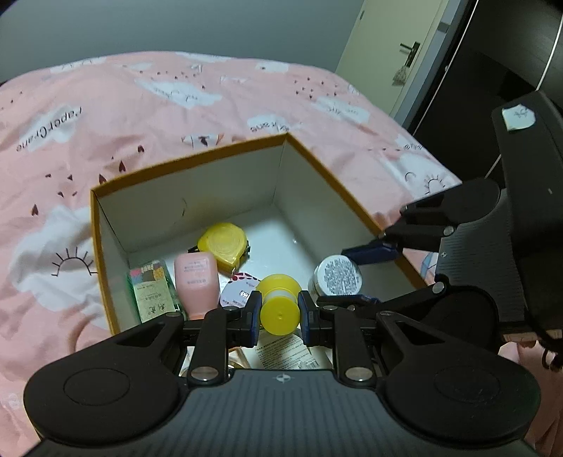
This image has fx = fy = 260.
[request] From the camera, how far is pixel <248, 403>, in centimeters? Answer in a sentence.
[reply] From the viewpoint of this photo, pixel <248, 403> is 5.0 centimeters away.
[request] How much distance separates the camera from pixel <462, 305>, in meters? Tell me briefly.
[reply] Measured from the camera, pixel <462, 305> is 0.100 meters away.
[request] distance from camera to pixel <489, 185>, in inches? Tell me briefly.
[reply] The depth of pixel <489, 185> is 5.2 inches.
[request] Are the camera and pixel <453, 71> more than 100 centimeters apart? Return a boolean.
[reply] True
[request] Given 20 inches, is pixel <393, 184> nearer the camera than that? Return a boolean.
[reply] True
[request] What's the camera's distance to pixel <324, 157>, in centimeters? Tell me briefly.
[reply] Looking through the camera, pixel <324, 157> is about 36.6 centimeters away.
